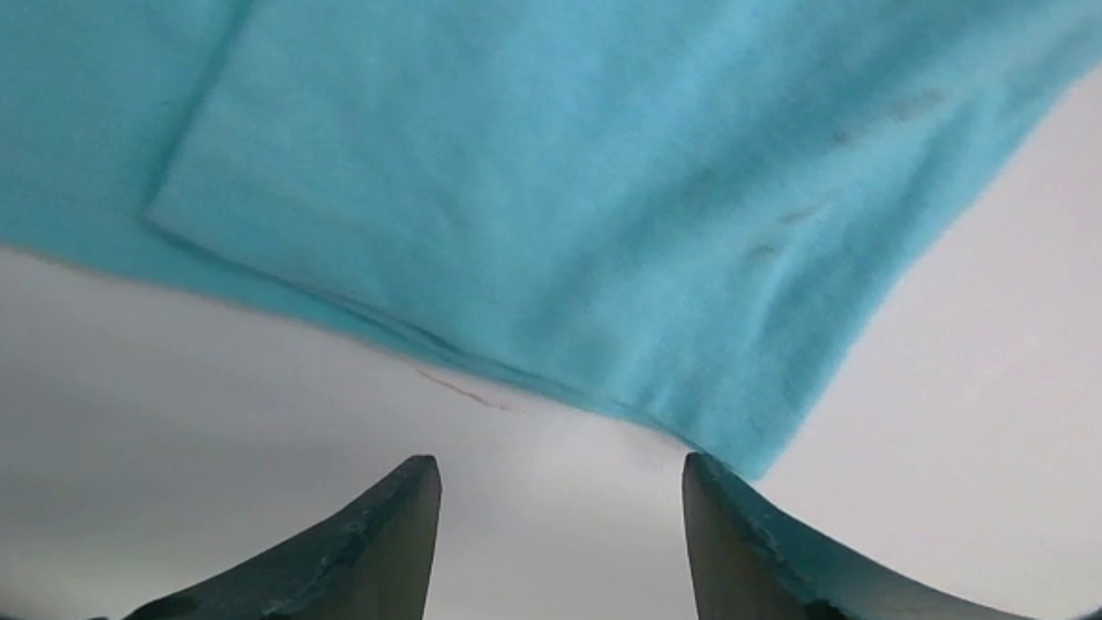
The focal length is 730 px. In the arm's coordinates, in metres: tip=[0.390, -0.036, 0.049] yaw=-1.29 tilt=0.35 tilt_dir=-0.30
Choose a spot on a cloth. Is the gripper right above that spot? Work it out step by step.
Cloth: pixel (621, 176)
Spot straight below the gripper: (532, 388)
Gap right in the image ≈ 0.019 m
Gap up in the image ≈ 0.050 m
Image right, in the arm's axes = (cos(yaw), sin(yaw)) = (cos(-1.29), sin(-1.29)) = (0.277, -0.961)
Image up, in the arm's axes = (-sin(yaw), cos(yaw)) = (0.961, 0.277)
Move = gap right × image right + gap up × image up = 0.019 × (0.277, -0.961) + 0.050 × (0.961, 0.277) = (0.053, -0.004) m
Goal = tip + move = (0.390, -0.036) + (0.053, -0.004) = (0.443, -0.040) m
Length of the move = √(0.053² + (-0.004)²) = 0.053 m
Lined up (within 0.02 m)? 0.053 ≥ 0.02, so no
